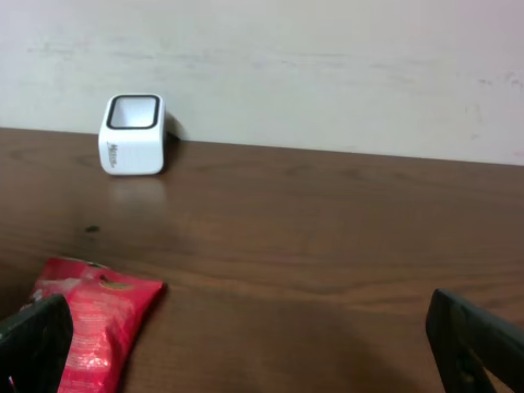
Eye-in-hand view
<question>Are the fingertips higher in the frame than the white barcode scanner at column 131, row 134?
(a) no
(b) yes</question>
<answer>a</answer>
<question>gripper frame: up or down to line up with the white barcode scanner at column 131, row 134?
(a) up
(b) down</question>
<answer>b</answer>
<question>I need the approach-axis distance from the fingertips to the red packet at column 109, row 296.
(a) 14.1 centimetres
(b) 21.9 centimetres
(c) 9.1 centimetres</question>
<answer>a</answer>
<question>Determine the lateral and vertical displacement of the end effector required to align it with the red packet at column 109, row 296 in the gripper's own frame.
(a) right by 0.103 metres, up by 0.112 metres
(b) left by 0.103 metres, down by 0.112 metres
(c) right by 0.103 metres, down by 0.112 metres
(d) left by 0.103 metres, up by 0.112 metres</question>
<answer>b</answer>
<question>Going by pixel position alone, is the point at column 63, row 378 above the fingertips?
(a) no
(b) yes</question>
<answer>a</answer>
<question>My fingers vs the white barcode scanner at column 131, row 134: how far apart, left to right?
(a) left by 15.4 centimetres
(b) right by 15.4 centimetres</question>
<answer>a</answer>
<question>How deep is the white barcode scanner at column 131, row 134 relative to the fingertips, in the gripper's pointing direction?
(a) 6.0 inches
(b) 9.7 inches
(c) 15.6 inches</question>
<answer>c</answer>
